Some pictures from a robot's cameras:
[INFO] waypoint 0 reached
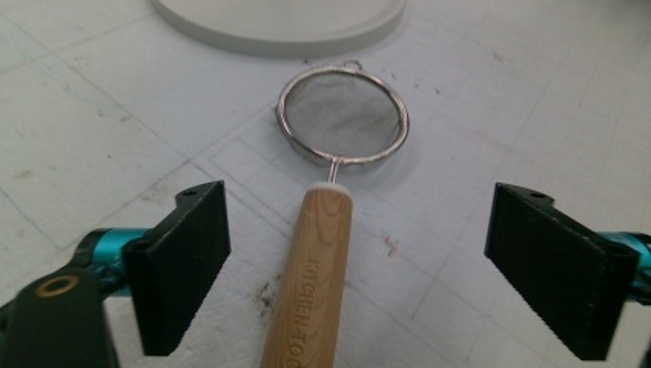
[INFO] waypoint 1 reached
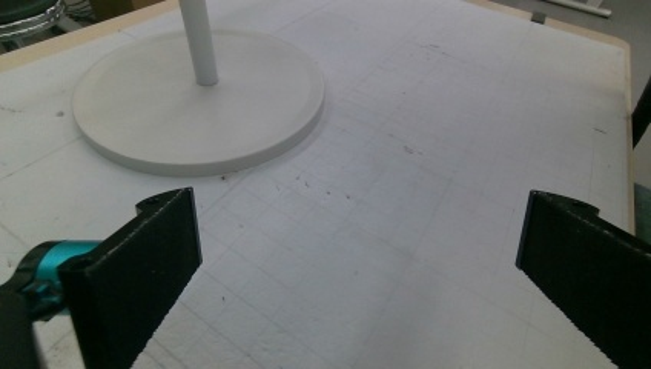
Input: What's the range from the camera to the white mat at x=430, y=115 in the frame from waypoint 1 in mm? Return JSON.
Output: {"result_mm": 311}
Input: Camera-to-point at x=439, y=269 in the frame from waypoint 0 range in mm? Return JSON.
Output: {"result_mm": 146}
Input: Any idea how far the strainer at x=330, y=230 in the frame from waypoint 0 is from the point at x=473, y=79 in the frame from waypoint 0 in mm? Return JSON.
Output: {"result_mm": 172}
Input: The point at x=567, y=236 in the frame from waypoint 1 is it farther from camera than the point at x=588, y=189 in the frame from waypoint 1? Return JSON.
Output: {"result": false}
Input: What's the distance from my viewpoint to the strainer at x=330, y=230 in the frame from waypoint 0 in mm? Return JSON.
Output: {"result_mm": 131}
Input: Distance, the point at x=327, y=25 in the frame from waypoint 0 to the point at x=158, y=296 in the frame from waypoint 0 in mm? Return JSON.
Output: {"result_mm": 220}
